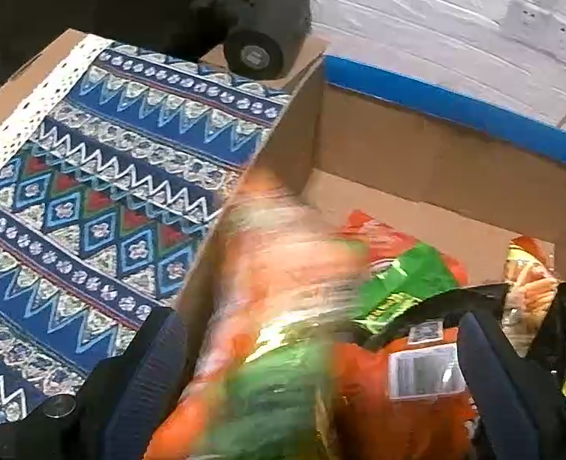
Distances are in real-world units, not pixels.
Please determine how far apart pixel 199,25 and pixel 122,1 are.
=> About 0.23 meters
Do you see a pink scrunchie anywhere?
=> No
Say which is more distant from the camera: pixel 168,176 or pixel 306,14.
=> Pixel 306,14
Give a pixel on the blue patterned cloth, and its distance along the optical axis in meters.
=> 59,225, 0.33 meters
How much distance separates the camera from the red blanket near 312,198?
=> Red blanket not visible
